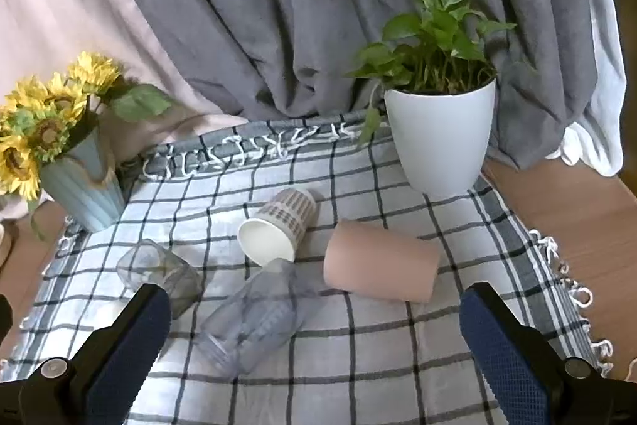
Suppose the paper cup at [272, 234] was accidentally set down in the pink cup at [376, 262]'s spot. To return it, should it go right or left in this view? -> left
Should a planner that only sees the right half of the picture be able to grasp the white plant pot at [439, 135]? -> yes
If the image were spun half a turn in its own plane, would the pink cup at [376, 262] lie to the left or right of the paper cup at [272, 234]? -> left
